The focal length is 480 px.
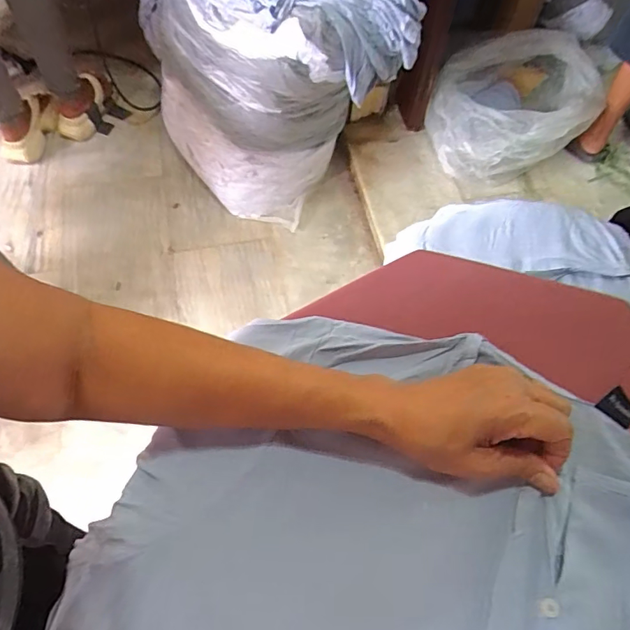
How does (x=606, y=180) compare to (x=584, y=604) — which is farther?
(x=606, y=180)

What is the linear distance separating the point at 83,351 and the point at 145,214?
4.223ft

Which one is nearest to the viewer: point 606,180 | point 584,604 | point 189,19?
point 584,604

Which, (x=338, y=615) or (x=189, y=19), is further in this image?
(x=189, y=19)

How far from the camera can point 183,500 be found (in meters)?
0.327

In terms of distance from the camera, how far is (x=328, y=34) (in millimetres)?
1036

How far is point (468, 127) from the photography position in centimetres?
143.7

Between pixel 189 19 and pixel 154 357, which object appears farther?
pixel 189 19

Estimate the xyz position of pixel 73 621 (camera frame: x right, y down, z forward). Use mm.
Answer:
(-143, 182, 287)

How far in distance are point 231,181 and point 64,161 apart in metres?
0.574

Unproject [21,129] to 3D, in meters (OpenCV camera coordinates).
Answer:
(-0.852, -0.538, 1.435)

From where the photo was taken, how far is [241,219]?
1.484 metres

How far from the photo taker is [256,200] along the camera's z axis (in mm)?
1418

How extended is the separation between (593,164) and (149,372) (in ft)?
5.743

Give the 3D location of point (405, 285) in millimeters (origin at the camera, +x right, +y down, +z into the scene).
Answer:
(81, -26, 429)

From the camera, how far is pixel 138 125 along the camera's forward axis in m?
1.614

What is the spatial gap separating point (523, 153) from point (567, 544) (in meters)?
1.405

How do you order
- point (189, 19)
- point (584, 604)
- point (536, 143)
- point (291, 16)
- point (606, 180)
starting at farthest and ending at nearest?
1. point (606, 180)
2. point (536, 143)
3. point (189, 19)
4. point (291, 16)
5. point (584, 604)

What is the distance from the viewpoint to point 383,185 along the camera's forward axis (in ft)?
4.901

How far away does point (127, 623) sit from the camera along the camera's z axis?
290 mm

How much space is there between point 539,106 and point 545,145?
0.169 metres

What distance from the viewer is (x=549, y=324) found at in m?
0.413

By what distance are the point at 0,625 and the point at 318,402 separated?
0.614 feet
